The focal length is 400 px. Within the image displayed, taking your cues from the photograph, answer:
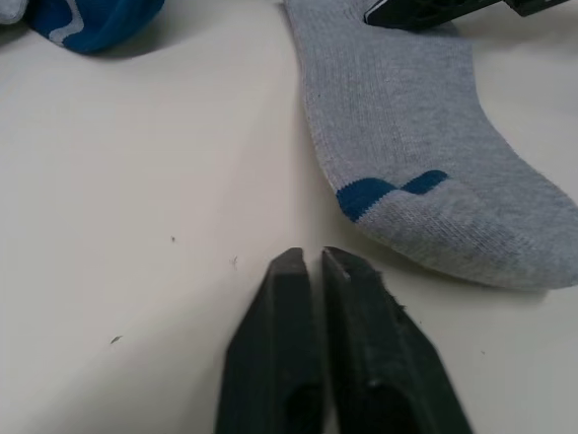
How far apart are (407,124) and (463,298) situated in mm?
64

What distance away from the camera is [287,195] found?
0.383 ft

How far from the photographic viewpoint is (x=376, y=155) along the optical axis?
0.407ft

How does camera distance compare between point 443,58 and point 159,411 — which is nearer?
point 159,411

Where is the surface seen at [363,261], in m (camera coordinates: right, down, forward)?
(0.016, 0.010, 0.088)

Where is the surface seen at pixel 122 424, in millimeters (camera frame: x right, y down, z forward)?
(-32, 39, 75)

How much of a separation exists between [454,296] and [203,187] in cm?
7.3

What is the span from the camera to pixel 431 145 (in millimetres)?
131

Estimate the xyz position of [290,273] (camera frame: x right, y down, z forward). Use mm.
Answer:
(0, 11, 80)

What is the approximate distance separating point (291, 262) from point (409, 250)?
1.07 inches

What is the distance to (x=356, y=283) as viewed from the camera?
77 mm

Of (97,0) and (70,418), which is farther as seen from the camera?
(97,0)

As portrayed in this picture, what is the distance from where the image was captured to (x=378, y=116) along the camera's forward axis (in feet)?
0.454

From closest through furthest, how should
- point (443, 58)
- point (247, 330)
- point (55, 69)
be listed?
point (247, 330) < point (55, 69) < point (443, 58)

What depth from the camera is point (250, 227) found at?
108 millimetres

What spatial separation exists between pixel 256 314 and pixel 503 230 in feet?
0.188

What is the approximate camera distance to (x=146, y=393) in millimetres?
78

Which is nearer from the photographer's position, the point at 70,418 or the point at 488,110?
the point at 70,418

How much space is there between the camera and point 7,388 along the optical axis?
7.6 cm

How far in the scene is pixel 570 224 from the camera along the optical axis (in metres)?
0.104

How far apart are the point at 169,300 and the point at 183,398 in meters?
0.022

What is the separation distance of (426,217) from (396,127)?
58 mm

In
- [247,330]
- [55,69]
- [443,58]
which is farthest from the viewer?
[443,58]
